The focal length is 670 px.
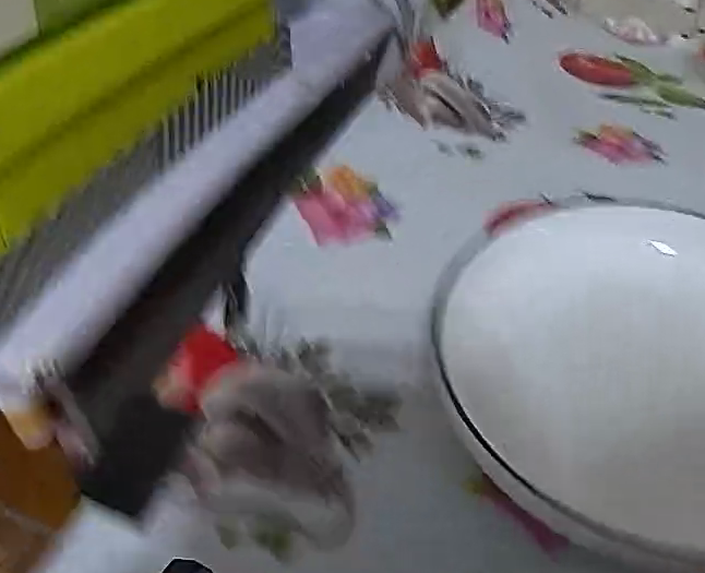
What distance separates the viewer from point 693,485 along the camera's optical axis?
0.20 metres

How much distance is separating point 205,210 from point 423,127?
13.5 centimetres

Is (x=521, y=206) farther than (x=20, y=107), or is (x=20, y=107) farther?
(x=521, y=206)

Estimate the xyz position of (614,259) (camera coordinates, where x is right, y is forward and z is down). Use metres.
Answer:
(0.110, 0.269, -0.013)

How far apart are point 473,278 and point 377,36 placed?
1.344 feet

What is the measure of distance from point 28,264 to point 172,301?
0.09 metres

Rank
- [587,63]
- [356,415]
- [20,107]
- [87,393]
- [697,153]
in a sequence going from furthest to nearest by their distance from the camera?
[587,63] → [697,153] → [87,393] → [20,107] → [356,415]

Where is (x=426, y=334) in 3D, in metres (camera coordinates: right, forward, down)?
(0.029, 0.266, 0.019)

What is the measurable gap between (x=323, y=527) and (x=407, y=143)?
238mm

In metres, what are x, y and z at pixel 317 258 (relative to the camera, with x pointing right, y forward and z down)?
(-0.016, 0.306, -0.013)

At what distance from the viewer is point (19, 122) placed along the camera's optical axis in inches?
10.76

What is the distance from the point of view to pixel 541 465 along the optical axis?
21.3 cm

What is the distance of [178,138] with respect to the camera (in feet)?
1.28

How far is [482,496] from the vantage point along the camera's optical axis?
20.7 centimetres

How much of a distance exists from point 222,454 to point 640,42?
1.740ft

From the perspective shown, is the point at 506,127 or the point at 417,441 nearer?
the point at 417,441

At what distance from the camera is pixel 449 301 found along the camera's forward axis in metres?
0.23

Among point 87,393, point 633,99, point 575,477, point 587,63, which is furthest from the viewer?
point 587,63

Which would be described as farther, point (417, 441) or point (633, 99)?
point (633, 99)

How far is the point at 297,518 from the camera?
20.6cm

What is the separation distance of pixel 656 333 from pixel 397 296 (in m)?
0.11

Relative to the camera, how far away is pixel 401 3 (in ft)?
2.02

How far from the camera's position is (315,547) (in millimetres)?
198
